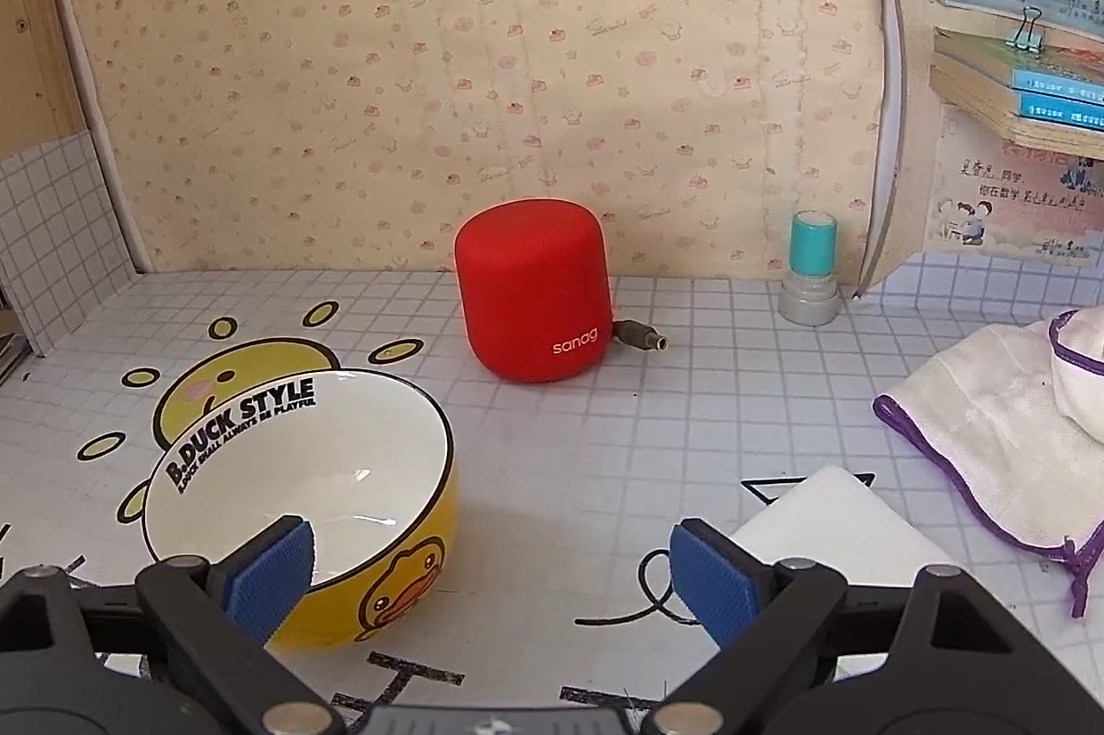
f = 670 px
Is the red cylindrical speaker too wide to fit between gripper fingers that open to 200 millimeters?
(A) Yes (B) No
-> (B)
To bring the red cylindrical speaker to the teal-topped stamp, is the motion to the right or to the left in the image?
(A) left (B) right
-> (B)
